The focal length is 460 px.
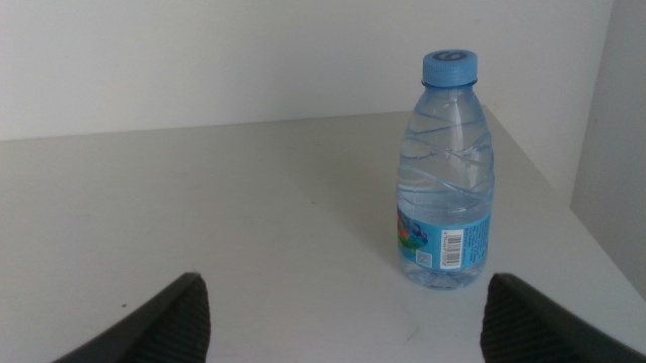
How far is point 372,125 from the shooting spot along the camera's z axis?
0.612m

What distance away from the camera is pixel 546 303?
0.097 m

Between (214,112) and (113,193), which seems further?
(214,112)

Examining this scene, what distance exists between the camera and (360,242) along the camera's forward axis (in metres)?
0.401

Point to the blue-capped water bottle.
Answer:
(445, 187)

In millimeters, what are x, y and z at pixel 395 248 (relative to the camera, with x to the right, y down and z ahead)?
(61, 58, 392)

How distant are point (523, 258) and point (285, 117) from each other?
14.75 inches

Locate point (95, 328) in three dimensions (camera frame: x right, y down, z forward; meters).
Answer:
(-0.165, 0.106, 0.335)

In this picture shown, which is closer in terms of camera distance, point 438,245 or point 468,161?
point 468,161

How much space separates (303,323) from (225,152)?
0.299 m

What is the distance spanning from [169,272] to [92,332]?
0.072m

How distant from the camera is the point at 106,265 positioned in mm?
395

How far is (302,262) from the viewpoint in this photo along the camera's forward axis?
1.257ft

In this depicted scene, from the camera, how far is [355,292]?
1.148 ft

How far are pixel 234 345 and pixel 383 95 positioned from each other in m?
0.411

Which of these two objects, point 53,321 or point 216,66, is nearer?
point 53,321

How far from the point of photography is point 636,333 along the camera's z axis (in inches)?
11.86

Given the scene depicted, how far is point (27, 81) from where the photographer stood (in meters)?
0.608
